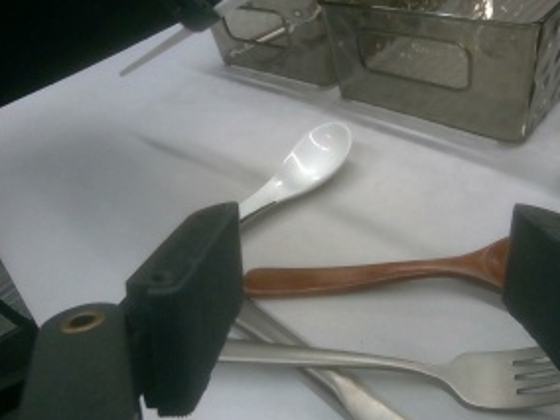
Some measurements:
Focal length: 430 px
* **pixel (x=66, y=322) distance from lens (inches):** 2.7
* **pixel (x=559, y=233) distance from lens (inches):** 3.1
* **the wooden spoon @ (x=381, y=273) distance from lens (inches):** 7.9
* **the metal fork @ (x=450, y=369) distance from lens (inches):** 6.4
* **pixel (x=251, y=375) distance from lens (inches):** 7.6
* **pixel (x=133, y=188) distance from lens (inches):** 12.8
